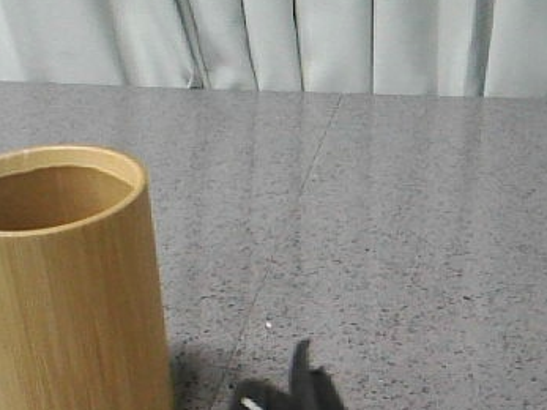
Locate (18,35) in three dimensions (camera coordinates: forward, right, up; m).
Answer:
(0.841, -0.274, 0.181)

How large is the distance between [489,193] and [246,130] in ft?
0.768

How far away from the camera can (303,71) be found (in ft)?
2.608

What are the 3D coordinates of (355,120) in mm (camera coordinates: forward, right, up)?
(716, 75, 77)

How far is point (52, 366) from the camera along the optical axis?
299 millimetres

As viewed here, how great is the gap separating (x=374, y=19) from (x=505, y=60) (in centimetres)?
13.0

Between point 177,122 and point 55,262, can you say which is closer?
point 55,262

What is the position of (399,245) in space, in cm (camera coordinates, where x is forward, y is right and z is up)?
(51.1, 8.3, -2.7)

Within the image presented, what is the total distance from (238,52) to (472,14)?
23.0 cm

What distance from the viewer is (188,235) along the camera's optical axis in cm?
53.4

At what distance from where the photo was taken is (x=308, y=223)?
1.783ft

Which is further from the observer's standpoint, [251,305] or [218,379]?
[251,305]

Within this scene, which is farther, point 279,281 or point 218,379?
point 279,281

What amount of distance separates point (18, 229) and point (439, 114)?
47.3cm

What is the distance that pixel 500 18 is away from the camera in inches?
28.63

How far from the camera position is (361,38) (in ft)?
2.495

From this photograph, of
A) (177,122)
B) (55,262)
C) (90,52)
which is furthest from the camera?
(90,52)

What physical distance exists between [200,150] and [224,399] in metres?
0.324

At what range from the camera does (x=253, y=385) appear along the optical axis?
0.111m

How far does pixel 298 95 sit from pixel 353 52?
2.69 inches

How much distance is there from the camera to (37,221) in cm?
35.0

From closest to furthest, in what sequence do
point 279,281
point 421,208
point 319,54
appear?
point 279,281
point 421,208
point 319,54

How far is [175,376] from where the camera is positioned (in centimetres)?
40.1
